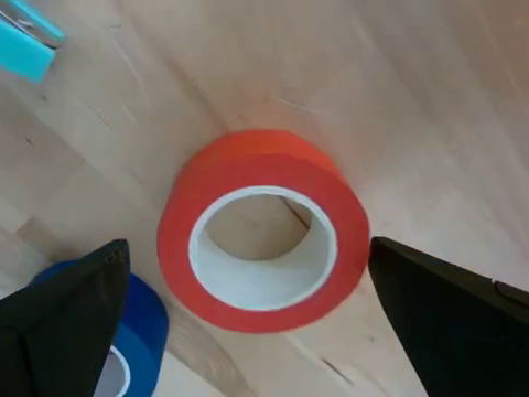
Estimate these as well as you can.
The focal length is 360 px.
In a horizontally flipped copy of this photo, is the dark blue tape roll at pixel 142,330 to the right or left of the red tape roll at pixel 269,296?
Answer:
right
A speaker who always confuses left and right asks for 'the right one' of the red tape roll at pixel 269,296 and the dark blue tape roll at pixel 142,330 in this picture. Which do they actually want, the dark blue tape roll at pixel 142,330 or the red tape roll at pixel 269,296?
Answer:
the dark blue tape roll
